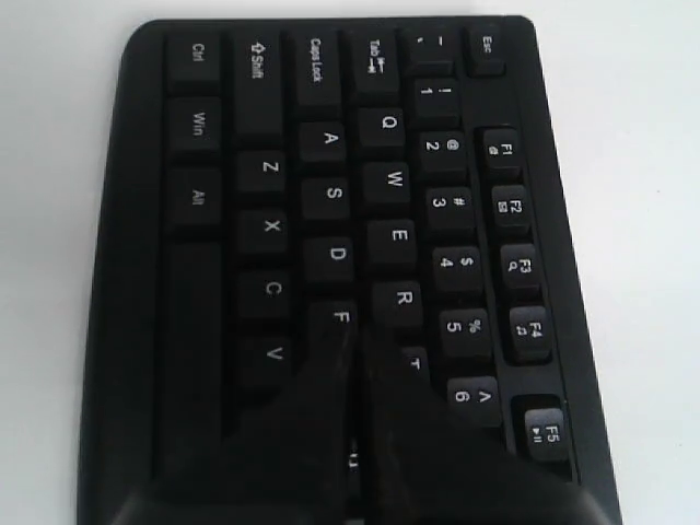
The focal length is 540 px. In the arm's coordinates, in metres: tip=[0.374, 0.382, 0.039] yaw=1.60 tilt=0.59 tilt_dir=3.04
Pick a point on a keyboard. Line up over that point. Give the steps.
Keyboard: pixel (312, 174)
Spot straight below the gripper: (343, 386)
Offset right in the image ≈ -0.010 m
Offset up in the image ≈ 0.063 m
Image right, in the arm's axes = (cos(yaw), sin(yaw)) = (cos(1.60), sin(1.60)) = (-0.029, 1.000)
Image up, in the arm's axes = (-sin(yaw), cos(yaw)) = (-1.000, -0.029)
Move = offset right · image right + offset up · image up = -0.010 · (-0.029, 1.000) + 0.063 · (-1.000, -0.029) = (-0.063, -0.012) m
Goal = tip + move = (0.374, 0.382) + (-0.063, -0.012) = (0.311, 0.370) m
Length of the move = √((-0.063)² + (-0.012)²) = 0.064 m
Lined up to begin with (within 0.02 m)? 0.064 ≥ 0.02, so no
